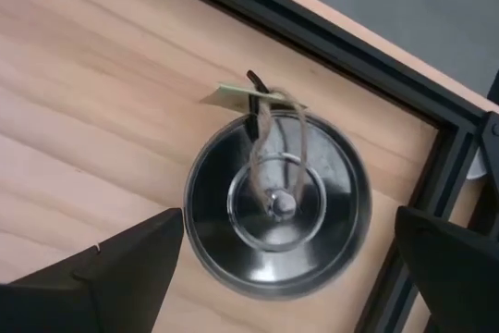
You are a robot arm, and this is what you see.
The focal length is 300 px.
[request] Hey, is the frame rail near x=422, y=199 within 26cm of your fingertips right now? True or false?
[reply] True.
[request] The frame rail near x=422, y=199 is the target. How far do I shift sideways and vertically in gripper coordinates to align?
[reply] 10.6cm to the right, 4.2cm down.
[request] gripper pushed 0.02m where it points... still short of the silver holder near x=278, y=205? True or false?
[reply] False.
